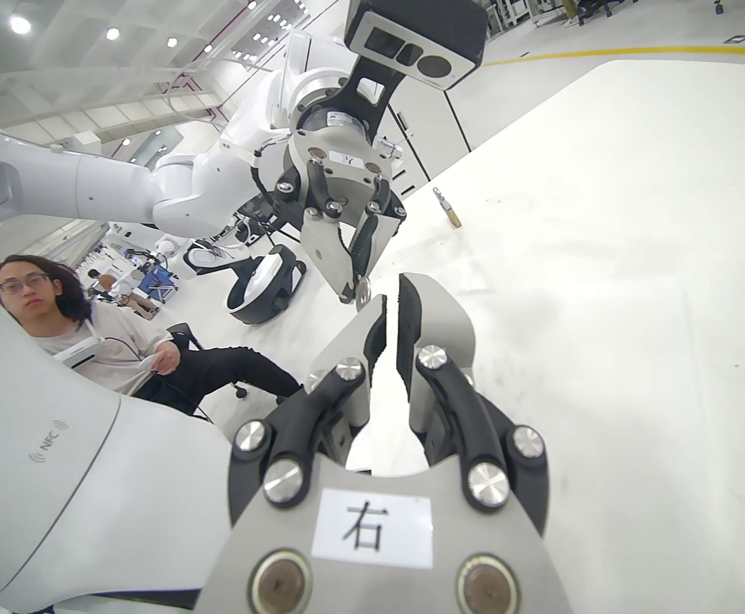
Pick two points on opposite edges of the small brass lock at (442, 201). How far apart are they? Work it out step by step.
True span ~ 7.5 cm
Edge pixels: (434, 187), (458, 227)
Span in pixels = sqrt((458 - 434)**2 + (227 - 187)**2) = 47 px
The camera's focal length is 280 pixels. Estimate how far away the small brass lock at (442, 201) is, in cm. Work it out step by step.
Distance from the camera = focal length * true span / span in pixels = 280 * 7.5 / 47 = 44.7 cm
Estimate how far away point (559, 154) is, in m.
0.389
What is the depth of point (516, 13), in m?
4.226
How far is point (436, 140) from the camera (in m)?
2.277
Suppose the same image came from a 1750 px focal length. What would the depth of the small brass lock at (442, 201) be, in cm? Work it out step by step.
Distance from the camera = focal length * true span / span in pixels = 1750 * 7.5 / 47 = 279.3 cm
